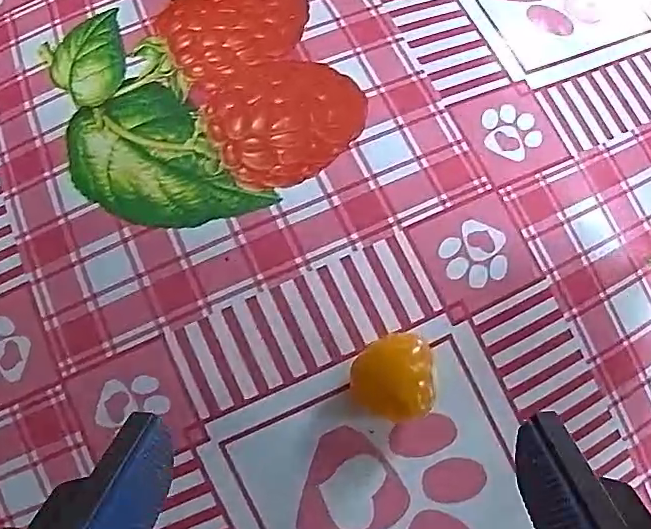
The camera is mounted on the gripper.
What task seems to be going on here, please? Picking up a small yellow-orange object
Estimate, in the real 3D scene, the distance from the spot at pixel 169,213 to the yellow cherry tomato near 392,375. 0.072 m
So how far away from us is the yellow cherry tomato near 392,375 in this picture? 0.138 m
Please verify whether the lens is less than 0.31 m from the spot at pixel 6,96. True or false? true
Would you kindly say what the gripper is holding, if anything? The gripper does not appear to be holding anything, as its fingers are open.
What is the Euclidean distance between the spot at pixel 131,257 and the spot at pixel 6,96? 0.069 m
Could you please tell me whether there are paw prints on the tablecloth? Yes, the tablecloth has paw prints on it.
